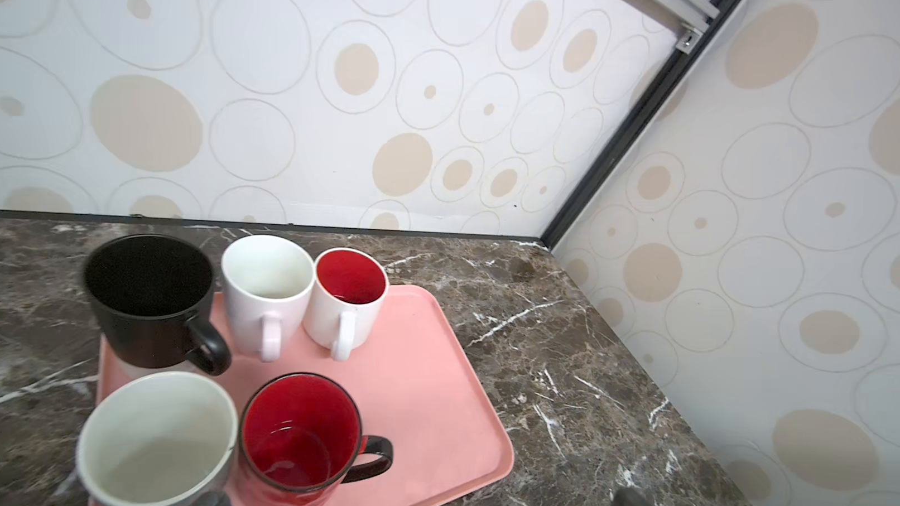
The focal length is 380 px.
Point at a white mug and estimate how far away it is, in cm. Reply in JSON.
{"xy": [268, 269], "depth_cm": 37.5}
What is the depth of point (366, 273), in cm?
44.4
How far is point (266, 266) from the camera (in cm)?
37.3
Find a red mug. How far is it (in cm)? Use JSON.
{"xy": [301, 444], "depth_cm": 34.2}
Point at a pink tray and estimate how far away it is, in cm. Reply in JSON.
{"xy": [409, 379], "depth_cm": 45.1}
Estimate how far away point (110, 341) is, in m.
0.30
